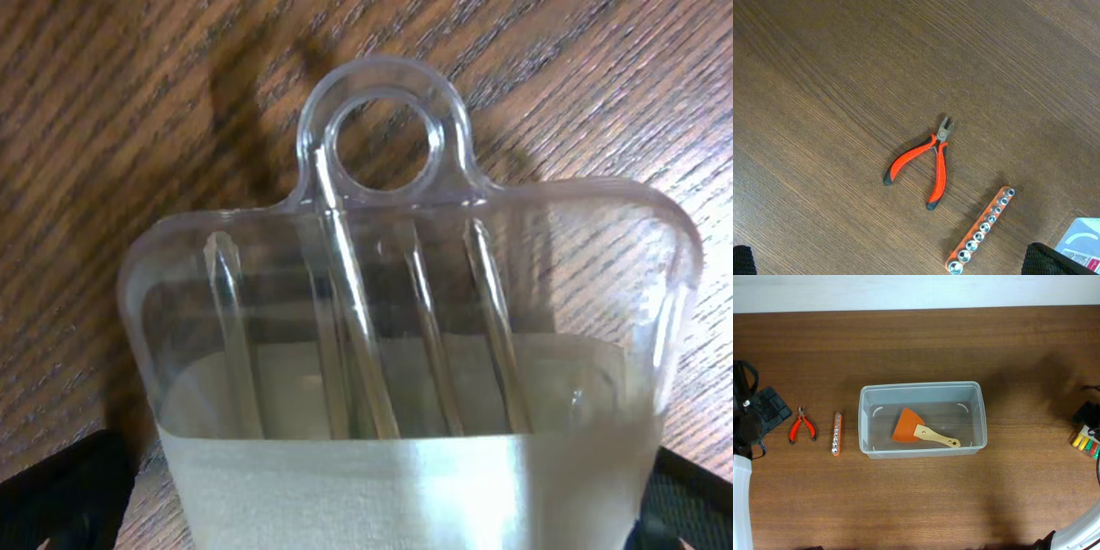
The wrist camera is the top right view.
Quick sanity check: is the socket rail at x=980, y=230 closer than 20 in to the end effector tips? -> Yes
